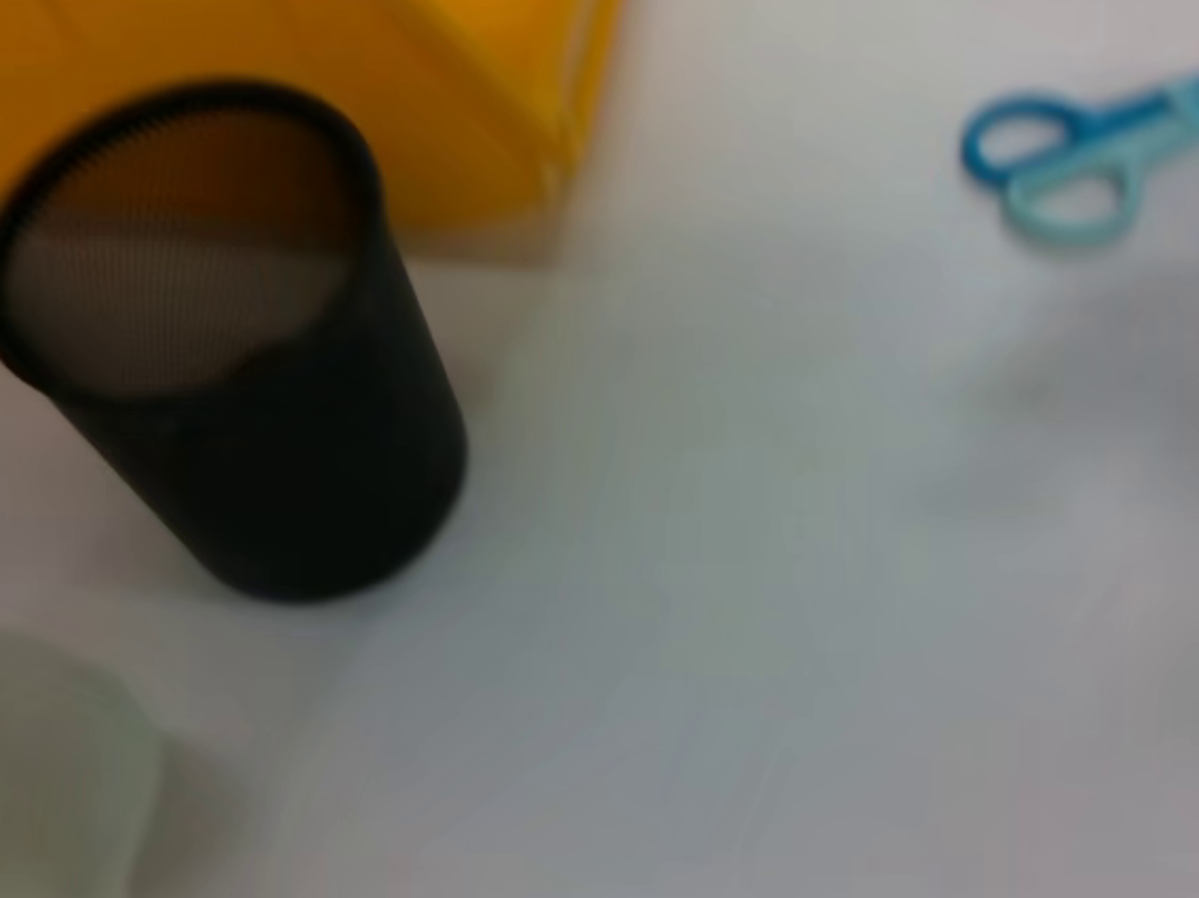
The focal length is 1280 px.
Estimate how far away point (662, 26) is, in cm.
40.9
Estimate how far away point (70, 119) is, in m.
0.36
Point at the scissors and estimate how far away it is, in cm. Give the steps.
Position in the image: (1111, 142)
Opposite edges: (974, 177), (1167, 159)
Size in the image = √((1167 − 974)² + (177 − 159)²) = 194 px
Physical size ≈ 5.0 cm
Distance from the camera = focal length × physical size / size in the image = 1280 × 5.0 / 194 = 33.0 cm
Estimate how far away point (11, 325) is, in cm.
25.7
